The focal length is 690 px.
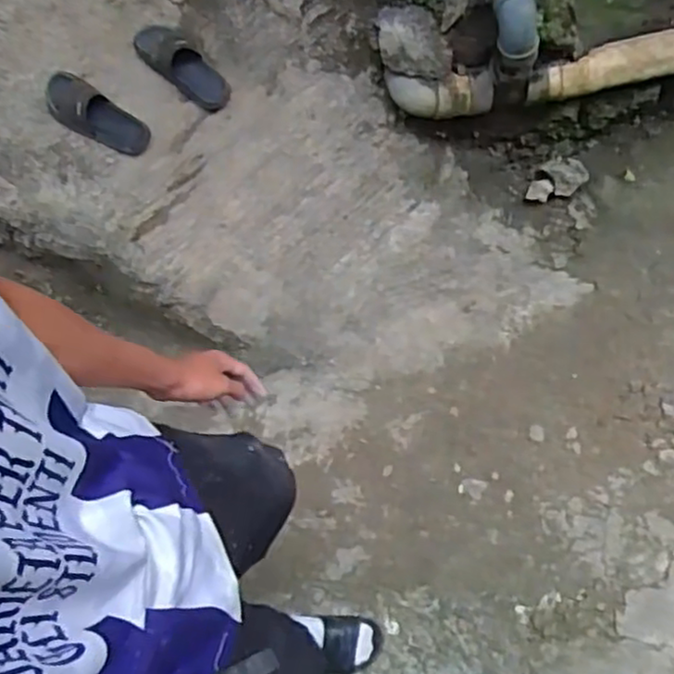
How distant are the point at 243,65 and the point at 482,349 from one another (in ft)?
2.96

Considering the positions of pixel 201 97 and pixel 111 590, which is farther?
pixel 201 97

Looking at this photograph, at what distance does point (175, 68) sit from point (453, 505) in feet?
3.93

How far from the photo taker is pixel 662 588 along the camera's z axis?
1.50m

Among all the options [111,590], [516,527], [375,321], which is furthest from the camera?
[375,321]

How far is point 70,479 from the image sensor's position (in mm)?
451

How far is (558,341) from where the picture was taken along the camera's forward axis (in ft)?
5.68

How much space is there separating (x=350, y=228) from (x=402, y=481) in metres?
0.63

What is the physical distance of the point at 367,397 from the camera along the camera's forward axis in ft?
5.46

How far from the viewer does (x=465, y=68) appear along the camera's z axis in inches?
64.77

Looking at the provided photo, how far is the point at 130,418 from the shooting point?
699 mm

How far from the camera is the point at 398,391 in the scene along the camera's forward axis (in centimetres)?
167.3

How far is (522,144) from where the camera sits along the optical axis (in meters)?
1.85

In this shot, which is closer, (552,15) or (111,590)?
(111,590)

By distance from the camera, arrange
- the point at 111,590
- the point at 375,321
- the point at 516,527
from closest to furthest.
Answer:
the point at 111,590, the point at 516,527, the point at 375,321

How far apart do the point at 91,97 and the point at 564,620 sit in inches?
61.68

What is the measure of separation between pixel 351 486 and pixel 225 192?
0.76 m

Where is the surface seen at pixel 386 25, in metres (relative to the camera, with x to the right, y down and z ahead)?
(0.119, -0.748, 1.655)

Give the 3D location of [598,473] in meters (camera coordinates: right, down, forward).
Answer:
(0.605, 0.316, 1.593)

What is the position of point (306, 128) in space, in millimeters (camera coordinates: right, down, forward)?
(-74, -516, 1704)

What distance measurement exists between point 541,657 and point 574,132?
51.02 inches

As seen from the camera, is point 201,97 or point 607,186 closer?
point 201,97

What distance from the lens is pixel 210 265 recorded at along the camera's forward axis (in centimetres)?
164.0
